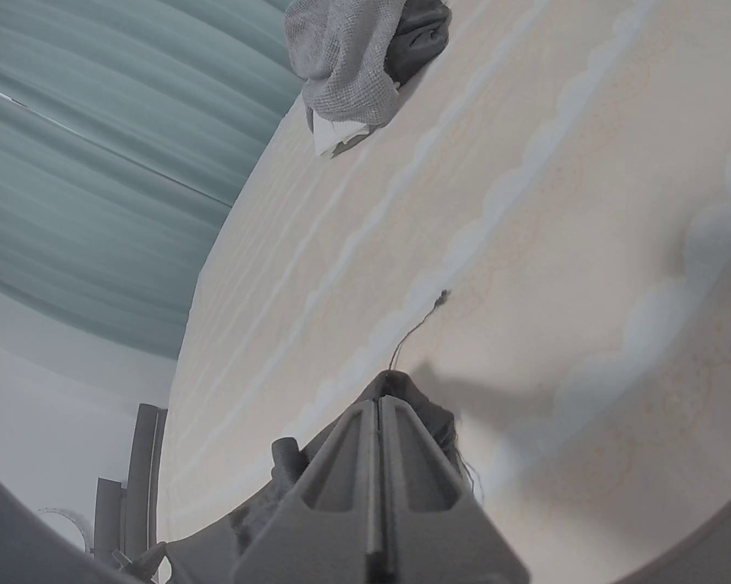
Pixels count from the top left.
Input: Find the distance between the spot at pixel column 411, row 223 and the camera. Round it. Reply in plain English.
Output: Looking through the camera, the spot at pixel column 411, row 223 is about 0.15 meters away.
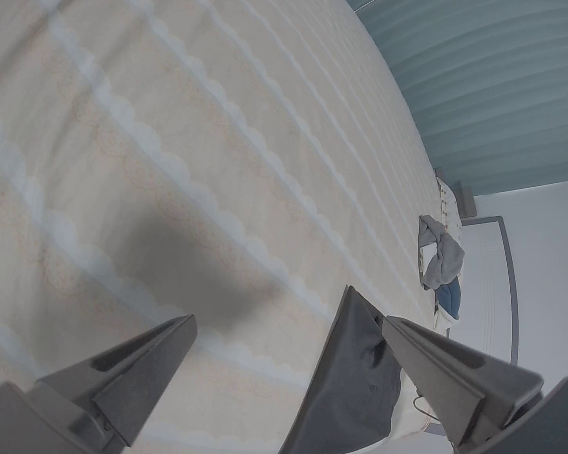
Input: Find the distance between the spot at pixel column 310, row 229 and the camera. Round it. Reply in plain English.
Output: Looking through the camera, the spot at pixel column 310, row 229 is about 0.21 meters away.
